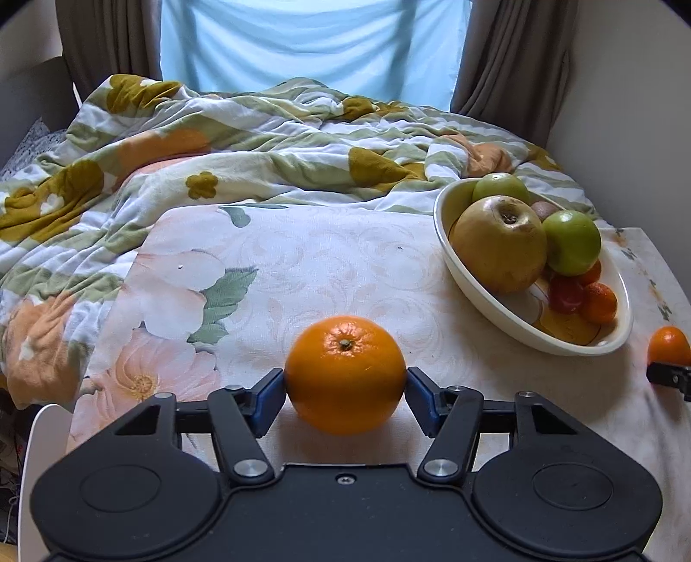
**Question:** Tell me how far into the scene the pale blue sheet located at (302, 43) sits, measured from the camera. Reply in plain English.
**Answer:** About 100.9 centimetres from the camera.

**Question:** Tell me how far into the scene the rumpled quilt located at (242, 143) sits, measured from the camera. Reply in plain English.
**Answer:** About 67.9 centimetres from the camera.

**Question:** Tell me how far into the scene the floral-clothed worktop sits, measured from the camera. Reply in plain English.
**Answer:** About 22.9 centimetres from the camera.

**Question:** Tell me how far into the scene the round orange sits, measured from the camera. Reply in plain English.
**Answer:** About 12.4 centimetres from the camera.

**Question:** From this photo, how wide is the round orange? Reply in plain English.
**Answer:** I'd say 5.2 centimetres.

